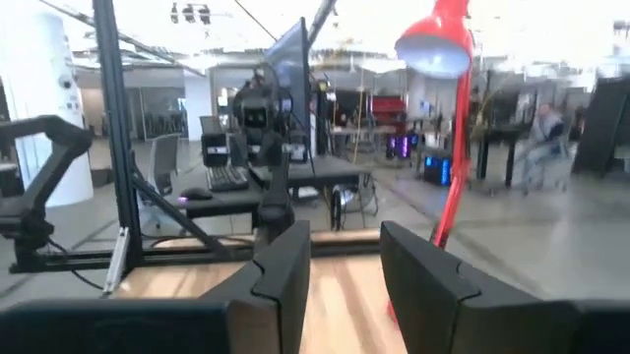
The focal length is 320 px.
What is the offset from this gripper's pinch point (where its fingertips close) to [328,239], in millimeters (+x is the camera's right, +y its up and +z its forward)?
(27, -160, 817)

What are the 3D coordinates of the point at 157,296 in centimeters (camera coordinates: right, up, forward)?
(-33.0, -24.9, 66.4)

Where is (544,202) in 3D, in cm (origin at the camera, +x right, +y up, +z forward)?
(295.5, -31.3, 406.2)

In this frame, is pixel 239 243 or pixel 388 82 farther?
pixel 388 82

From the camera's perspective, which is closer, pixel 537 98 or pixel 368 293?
pixel 368 293

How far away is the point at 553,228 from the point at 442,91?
278.7cm

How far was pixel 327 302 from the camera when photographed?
65.3 centimetres

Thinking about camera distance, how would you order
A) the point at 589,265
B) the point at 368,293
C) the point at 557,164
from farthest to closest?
1. the point at 557,164
2. the point at 589,265
3. the point at 368,293

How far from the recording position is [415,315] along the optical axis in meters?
0.077

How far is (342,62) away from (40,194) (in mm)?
4623

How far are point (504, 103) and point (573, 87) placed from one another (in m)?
1.302

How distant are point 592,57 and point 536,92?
889mm

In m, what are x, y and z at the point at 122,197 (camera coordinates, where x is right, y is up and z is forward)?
(-0.451, -0.045, 0.740)

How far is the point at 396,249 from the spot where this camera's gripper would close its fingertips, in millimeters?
24

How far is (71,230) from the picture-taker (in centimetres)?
289.4

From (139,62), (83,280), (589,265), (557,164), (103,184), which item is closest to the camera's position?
(83,280)

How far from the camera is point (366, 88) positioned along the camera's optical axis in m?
5.052

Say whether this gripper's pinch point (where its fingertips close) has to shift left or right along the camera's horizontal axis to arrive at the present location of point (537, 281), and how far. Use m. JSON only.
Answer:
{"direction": "right", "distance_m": 1.588}

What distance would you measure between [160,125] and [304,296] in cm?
520.3

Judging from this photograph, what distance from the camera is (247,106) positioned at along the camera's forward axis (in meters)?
0.562

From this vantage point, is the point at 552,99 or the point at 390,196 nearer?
the point at 390,196

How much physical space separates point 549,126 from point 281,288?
5929mm

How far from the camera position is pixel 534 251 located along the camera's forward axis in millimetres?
2738

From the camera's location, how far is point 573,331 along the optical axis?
0.118ft

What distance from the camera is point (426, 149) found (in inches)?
201.85

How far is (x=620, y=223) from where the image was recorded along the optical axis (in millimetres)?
3349

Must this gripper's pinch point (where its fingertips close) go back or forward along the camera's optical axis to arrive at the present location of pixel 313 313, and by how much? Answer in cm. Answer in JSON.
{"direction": "forward", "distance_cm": 51.1}
